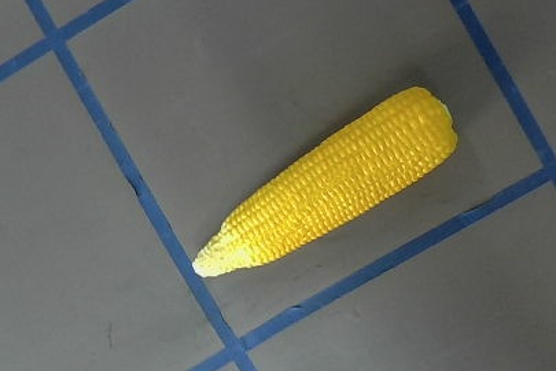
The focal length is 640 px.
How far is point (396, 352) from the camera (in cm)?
41.6
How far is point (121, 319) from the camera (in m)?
0.426
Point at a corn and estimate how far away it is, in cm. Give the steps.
Pixel: (402, 139)
Endpoints: (197, 273), (447, 110)
Apparent size = √((447 - 197)² + (273 - 110)²) = 298 px
True size ≈ 17.9 cm
Depth = focal length · true size / apparent size = 640 · 17.9 / 298 = 38.4 cm
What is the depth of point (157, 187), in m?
0.421
